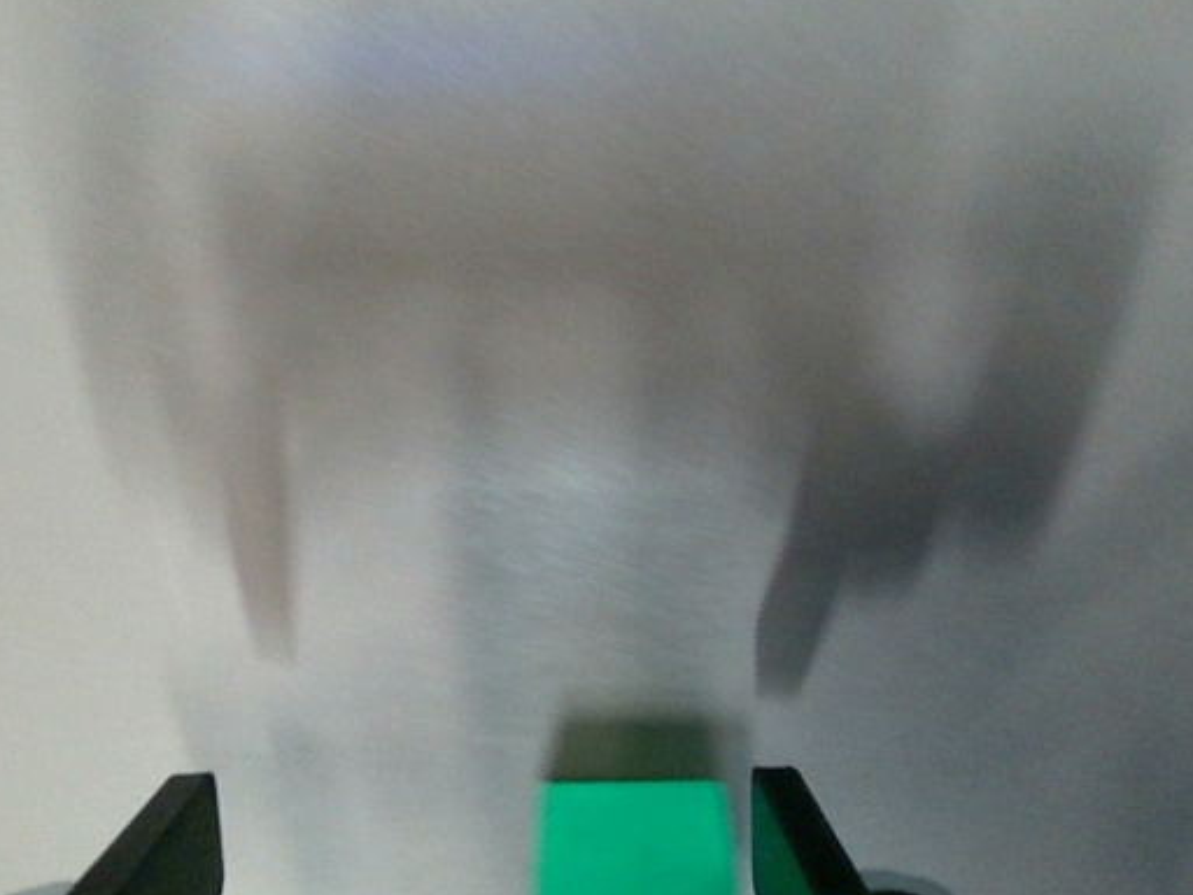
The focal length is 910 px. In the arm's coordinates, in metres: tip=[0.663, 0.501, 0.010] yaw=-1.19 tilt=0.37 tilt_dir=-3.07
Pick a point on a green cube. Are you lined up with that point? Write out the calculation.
Green cube: at (634, 884)
Spot straight below the gripper: (498, 732)
Gap right in the image ≈ 0.027 m
Gap up in the image ≈ -0.006 m
Image right, in the arm's axes = (cos(yaw), sin(yaw)) = (cos(-1.19), sin(-1.19)) = (0.372, -0.928)
Image up, in the arm's axes = (-sin(yaw), cos(yaw)) = (0.928, 0.372)
Move = gap right · image right + gap up · image up = 0.027 · (0.372, -0.928) + (-0.006) · (0.928, 0.372) = (0.004, -0.027) m
Goal = tip + move = (0.663, 0.501) + (0.004, -0.027) = (0.667, 0.474) m
Distance to move = √(0.004² + (-0.027)²) = 0.027 m
Lined up (within 0.02 m)? 0.027 ≥ 0.02, so no
